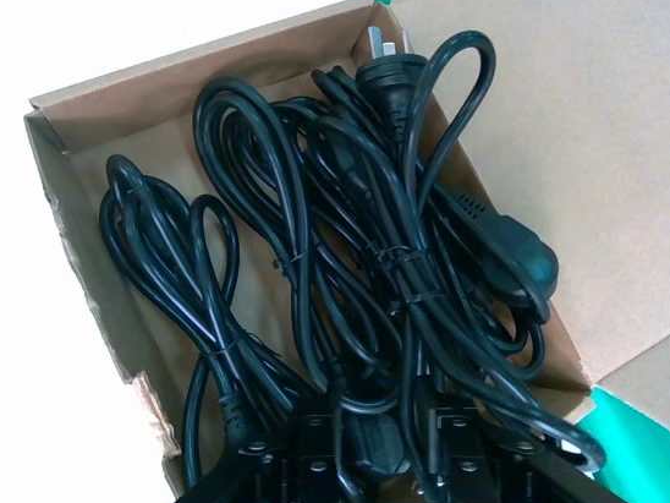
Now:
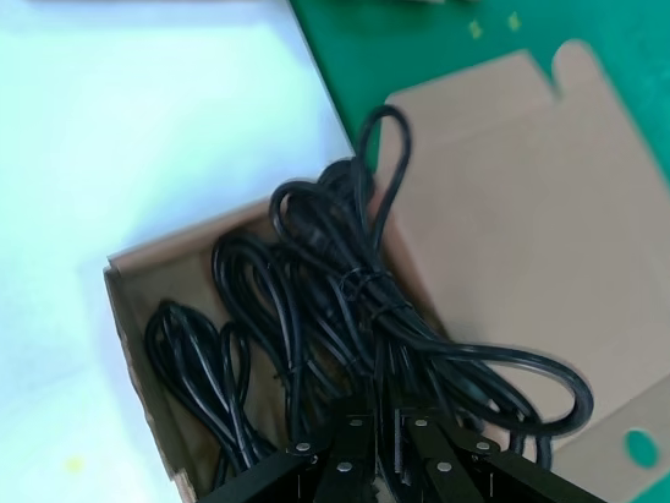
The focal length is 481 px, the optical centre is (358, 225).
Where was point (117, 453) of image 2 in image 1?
[72, 361]
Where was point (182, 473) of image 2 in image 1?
[142, 376]
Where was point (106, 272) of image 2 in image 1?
[29, 118]
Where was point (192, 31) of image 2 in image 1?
out of view
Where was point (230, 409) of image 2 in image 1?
[206, 302]
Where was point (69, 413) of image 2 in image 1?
[7, 312]
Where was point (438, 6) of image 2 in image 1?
out of view
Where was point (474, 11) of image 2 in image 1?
out of view
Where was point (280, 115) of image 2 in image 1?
out of view
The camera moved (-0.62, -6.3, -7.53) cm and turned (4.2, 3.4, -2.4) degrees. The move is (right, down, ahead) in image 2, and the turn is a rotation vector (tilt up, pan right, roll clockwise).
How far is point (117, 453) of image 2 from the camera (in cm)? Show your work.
In image 1: (72, 361)
Lens distortion: small
Without the rotation = (72, 361) rotated by (-4.2, -3.4, 2.4) degrees = (18, 393)
Shift in x = 18 - 117 = -99 px
Pixels from centre = 18 - 358 = -340 px
Depth = (focal length * move right - pixels from centre * move ahead) / shift = (481 * (-0.62) - (-340) * (-7.53)) / (-99) = (-298.22 - 2560.2) / (-99) = -2858.42 / (-99) = 28.9 cm
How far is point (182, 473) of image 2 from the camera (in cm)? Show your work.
In image 1: (142, 376)
Lens distortion: small
Without the rotation = (142, 376) rotated by (-4.2, -3.4, 2.4) degrees = (93, 411)
Shift in x = 93 - 182 = -89 px
Pixels from centre = 93 - 358 = -265 px
Depth = (focal length * move right - pixels from centre * move ahead) / shift = (481 * (-0.62) - (-265) * (-7.53)) / (-89) = (-298.22 - 1995.45) / (-89) = -2293.67 / (-89) = 25.8 cm
